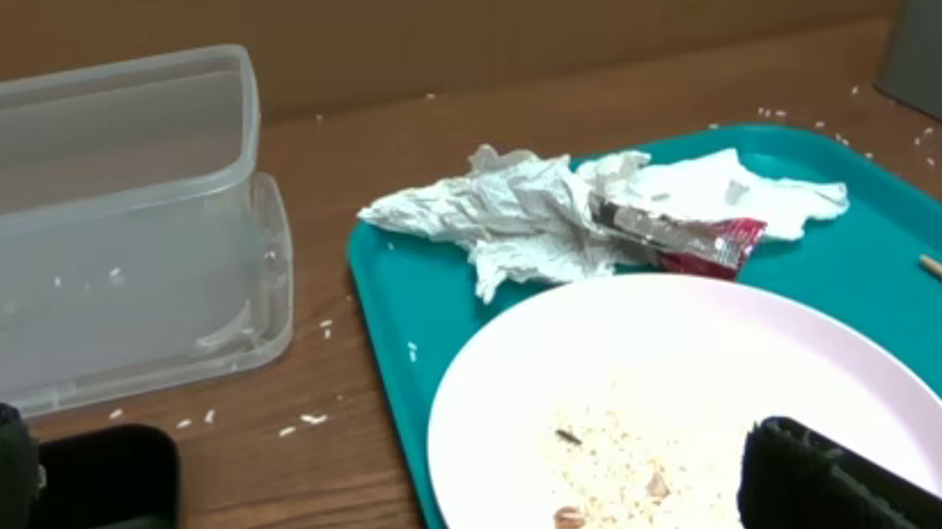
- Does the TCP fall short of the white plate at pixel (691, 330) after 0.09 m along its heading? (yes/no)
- yes
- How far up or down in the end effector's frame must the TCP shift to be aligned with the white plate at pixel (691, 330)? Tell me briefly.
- Shift 0.129 m down.
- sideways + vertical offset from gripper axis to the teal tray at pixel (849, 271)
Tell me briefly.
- Go 0.227 m right and 0.128 m down.
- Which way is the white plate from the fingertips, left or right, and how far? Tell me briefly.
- It comes to 0.132 m right.
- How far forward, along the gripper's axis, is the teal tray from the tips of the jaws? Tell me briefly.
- Close to 0.239 m.
